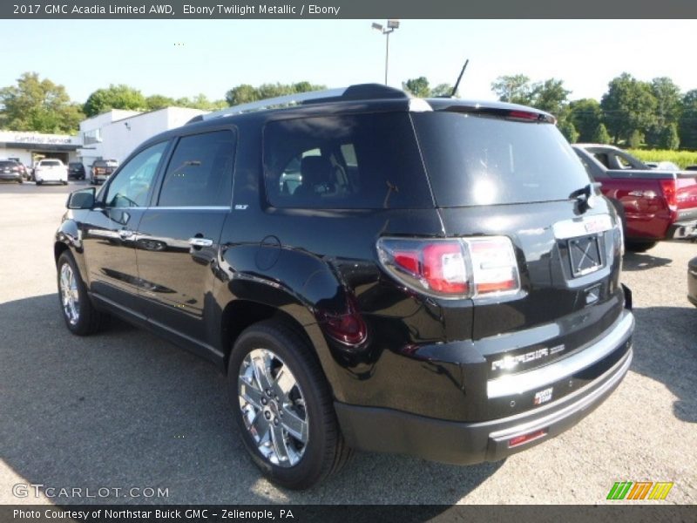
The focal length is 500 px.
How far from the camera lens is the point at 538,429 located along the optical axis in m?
2.05

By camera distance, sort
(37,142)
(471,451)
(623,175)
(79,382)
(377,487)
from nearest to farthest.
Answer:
(471,451) < (377,487) < (79,382) < (623,175) < (37,142)

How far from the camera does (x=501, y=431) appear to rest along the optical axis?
6.41 ft

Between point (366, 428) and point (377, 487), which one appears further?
point (377, 487)

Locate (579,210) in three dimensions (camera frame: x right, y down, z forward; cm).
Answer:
(112, -25, 244)

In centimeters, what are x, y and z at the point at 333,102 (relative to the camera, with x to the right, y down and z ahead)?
(-8, -78, 247)

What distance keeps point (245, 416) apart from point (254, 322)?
20.2 inches

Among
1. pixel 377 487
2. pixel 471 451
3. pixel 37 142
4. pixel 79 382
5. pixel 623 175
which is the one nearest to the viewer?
pixel 471 451

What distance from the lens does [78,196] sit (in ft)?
14.2

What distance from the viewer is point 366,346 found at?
6.78 ft

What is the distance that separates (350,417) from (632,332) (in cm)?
165

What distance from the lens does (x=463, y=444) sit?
1.94m

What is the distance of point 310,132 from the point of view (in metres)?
2.54

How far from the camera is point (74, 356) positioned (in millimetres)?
4266

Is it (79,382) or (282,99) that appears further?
(79,382)

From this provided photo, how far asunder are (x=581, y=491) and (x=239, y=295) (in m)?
1.99

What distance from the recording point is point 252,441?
8.84 ft

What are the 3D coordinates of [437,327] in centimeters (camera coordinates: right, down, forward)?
(34, 25, 192)

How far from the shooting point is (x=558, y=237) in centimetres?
222

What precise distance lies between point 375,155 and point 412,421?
113 cm

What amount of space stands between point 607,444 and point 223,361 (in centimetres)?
227

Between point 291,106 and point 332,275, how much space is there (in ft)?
3.46
